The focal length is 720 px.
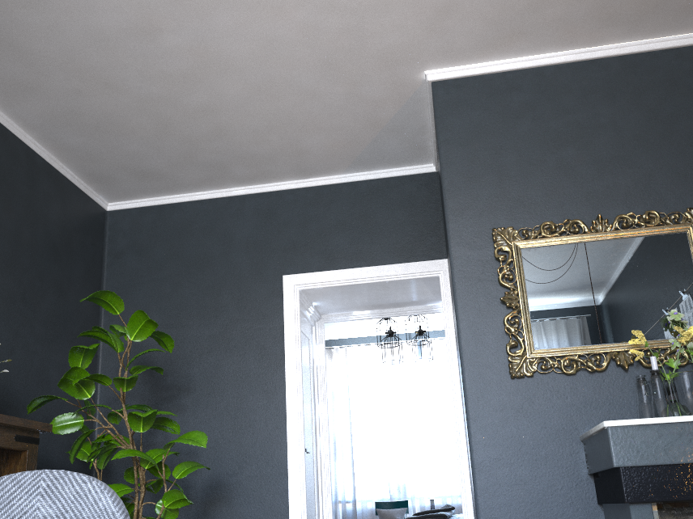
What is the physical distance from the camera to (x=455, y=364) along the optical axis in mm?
4605

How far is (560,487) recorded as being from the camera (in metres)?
3.26

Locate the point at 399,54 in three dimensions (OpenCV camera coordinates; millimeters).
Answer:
(283, -1097, 3877)

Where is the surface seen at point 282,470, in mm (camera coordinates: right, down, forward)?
(-410, 1361, 4590)

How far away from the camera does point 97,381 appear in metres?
3.72

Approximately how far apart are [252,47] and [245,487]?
107 inches

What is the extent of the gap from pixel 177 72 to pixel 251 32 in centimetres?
53

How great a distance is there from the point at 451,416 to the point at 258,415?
4747 mm

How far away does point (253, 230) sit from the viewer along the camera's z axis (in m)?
5.18

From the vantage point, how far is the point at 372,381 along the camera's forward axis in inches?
365

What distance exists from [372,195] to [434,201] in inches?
17.5

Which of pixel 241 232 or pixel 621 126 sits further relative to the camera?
pixel 241 232

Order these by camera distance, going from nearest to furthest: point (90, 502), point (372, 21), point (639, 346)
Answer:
point (90, 502)
point (639, 346)
point (372, 21)

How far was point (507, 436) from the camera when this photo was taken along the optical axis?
3363mm

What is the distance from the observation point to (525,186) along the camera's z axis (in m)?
3.76

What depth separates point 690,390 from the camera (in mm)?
3090

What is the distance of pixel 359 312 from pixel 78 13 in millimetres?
3192

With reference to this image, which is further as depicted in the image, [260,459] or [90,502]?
[260,459]

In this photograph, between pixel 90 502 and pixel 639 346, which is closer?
pixel 90 502

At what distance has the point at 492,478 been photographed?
3311mm

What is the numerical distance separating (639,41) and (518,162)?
929mm

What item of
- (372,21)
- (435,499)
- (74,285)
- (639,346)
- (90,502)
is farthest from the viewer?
(435,499)

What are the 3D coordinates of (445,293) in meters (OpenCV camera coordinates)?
(0.66, 0.22, 4.77)
